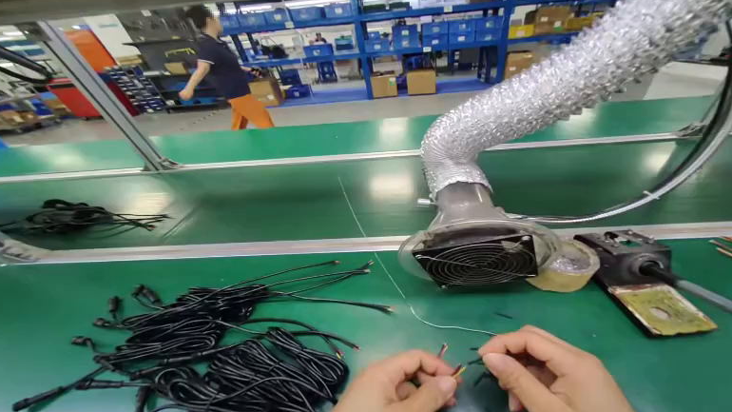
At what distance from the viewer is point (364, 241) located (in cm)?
50.3

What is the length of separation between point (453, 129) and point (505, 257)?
21.3cm

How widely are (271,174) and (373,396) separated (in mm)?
740

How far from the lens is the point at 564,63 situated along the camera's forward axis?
258 millimetres

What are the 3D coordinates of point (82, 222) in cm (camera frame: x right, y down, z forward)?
(-62.6, 4.9, 71.4)

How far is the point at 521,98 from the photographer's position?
292mm

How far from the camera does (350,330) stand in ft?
1.185

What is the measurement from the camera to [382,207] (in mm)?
964

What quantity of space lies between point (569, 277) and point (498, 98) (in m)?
0.289

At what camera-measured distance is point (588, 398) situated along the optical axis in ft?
0.610

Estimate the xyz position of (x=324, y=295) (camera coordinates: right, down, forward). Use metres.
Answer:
(-0.055, 0.160, 0.411)

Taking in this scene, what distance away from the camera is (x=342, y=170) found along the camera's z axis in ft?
2.910

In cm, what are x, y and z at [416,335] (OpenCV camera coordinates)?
(5.9, 19.9, 34.2)

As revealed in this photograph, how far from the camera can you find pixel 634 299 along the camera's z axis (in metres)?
0.327

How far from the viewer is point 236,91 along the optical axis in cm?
241.9

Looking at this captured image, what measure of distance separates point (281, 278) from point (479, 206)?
307 millimetres
